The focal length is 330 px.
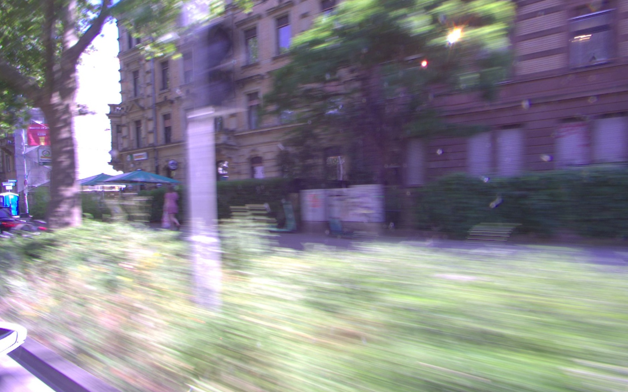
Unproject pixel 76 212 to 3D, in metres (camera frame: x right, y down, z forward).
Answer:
(-5.51, 0.37, 7.64)

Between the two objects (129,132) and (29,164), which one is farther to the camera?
(29,164)

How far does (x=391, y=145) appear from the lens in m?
10.4

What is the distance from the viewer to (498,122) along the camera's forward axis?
1333 centimetres

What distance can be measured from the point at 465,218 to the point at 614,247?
2969 millimetres

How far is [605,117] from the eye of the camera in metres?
11.8

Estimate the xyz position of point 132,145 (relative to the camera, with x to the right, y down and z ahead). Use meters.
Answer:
(-14.95, -3.95, 27.18)

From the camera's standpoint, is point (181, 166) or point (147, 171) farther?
point (181, 166)

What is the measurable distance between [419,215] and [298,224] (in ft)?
13.6

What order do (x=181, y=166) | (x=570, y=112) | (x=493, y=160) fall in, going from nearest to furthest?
(x=570, y=112), (x=493, y=160), (x=181, y=166)

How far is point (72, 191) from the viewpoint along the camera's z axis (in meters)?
7.61

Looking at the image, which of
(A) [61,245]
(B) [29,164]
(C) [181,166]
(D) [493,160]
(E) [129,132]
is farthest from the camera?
(B) [29,164]

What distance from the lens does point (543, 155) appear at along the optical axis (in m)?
12.6

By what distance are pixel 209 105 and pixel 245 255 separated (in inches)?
88.1

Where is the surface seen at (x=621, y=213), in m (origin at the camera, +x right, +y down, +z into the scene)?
(6.51, 0.35, 6.89)

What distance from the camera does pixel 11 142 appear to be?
39391 mm

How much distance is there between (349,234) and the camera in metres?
9.31

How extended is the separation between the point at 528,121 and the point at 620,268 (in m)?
8.86

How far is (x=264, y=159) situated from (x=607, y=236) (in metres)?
16.2

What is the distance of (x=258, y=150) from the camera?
20.2 metres

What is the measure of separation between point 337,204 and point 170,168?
19.9m

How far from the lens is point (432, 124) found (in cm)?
823

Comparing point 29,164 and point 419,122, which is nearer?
point 419,122
